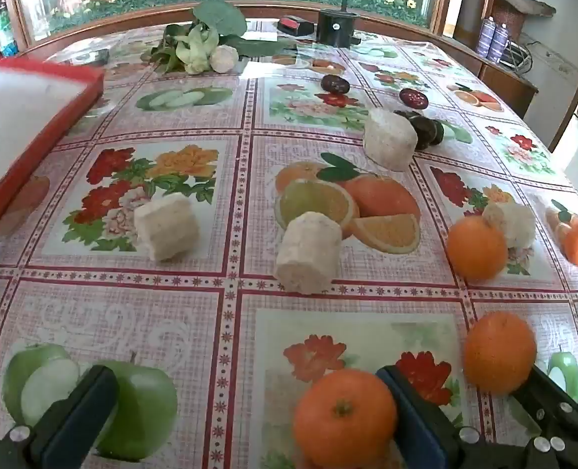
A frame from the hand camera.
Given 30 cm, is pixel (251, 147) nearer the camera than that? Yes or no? Yes.
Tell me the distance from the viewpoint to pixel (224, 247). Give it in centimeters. 14.3 cm.
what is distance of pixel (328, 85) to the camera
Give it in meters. 0.268 m.
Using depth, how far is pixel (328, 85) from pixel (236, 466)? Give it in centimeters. 29.5 cm.
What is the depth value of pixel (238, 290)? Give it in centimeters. 12.9 cm.
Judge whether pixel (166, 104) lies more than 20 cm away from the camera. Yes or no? Yes.
